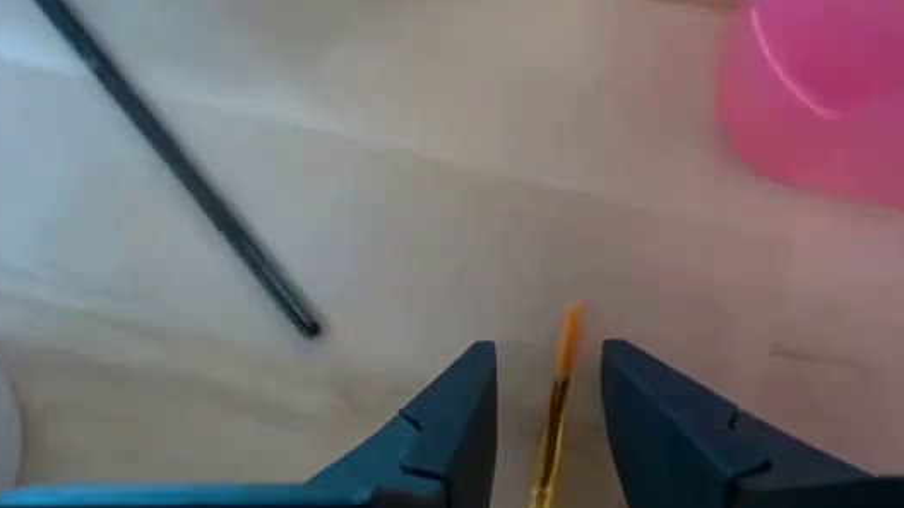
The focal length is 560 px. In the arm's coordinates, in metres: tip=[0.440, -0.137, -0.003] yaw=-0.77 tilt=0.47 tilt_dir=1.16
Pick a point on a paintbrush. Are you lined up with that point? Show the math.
Paintbrush: pixel (550, 445)
Spot straight below the gripper: (562, 357)
Gap right in the image ≈ -0.002 m
Gap up in the image ≈ -0.018 m
Image right, in the arm's axes = (cos(yaw), sin(yaw)) = (cos(-0.77), sin(-0.77)) = (0.718, -0.696)
Image up, in the arm's axes = (-sin(yaw), cos(yaw)) = (0.696, 0.718)
Move = gap right · image right + gap up · image up = -0.002 · (0.718, -0.696) + (-0.018) · (0.696, 0.718) = (-0.014, -0.012) m
Goal = tip + move = (0.440, -0.137) + (-0.014, -0.012) = (0.426, -0.149) m
Length of the move = √((-0.014)² + (-0.012)²) = 0.018 m
Lined up (within 0.02 m)? 0.018 < 0.02, so yes
